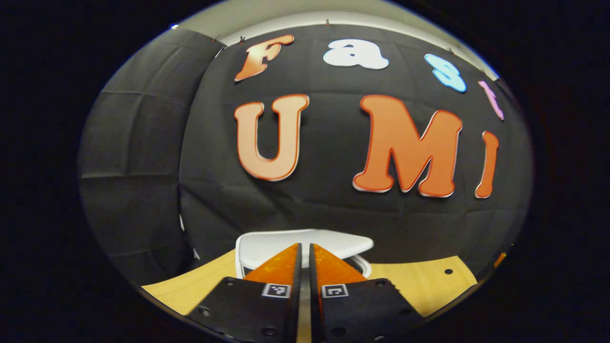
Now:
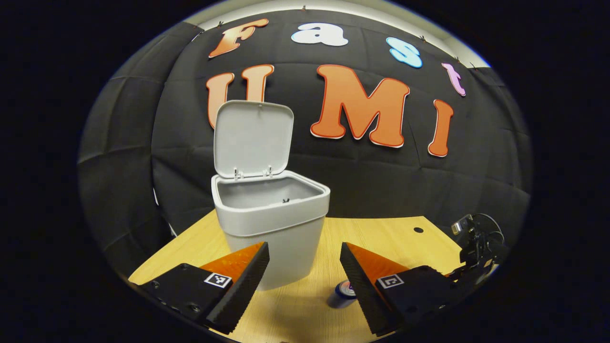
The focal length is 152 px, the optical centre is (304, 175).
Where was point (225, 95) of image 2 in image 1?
[255, 131]
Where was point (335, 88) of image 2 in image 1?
[383, 128]
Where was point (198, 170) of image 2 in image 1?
[228, 208]
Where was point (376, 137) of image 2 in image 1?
[426, 188]
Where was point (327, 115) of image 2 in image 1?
[374, 164]
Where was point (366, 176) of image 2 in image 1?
[409, 230]
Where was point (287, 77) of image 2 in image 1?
[325, 112]
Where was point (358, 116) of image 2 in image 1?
[409, 163]
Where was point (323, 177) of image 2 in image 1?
[363, 231]
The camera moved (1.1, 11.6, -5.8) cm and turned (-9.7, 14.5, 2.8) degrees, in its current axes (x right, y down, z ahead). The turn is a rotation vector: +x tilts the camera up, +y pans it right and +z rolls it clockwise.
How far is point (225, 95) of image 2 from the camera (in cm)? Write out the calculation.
Match in image 1: (255, 131)
Lens distortion: too large to triangulate
Depth ≈ 47.2 cm
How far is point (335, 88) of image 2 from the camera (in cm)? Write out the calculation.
Match in image 1: (383, 128)
Lens distortion: too large to triangulate
Depth ≈ 45.1 cm
